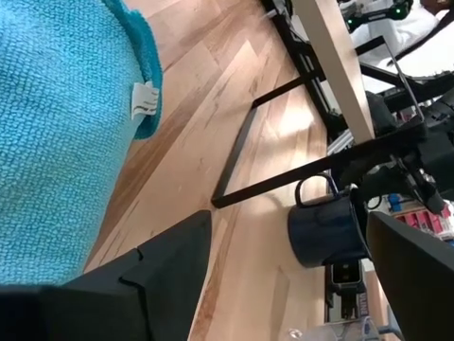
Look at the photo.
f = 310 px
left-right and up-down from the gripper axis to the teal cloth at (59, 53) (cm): left: 10.6, then up: 5.9
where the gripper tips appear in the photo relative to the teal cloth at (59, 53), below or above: below
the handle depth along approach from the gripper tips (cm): 32.2
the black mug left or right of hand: right
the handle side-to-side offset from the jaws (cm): right: 3.4
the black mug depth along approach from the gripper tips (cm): 24.8
